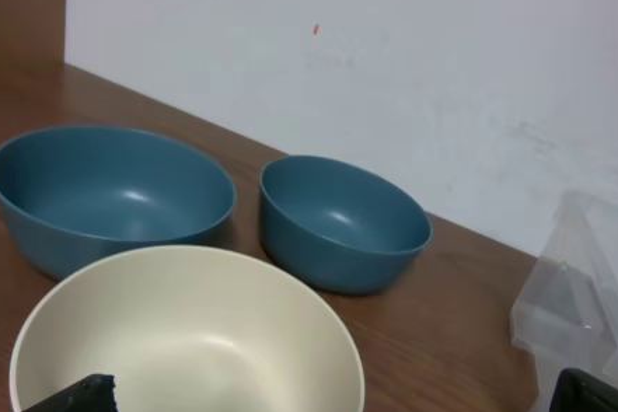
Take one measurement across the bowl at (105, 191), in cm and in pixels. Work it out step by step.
True size: about 16.1 cm
Edge pixels: (1, 215), (218, 164)
Apparent size = sqrt((218 - 1)^2 + (215 - 164)^2) = 223 px
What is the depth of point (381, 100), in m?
0.562
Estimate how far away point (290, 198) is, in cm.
47.2
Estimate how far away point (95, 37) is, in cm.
62.6
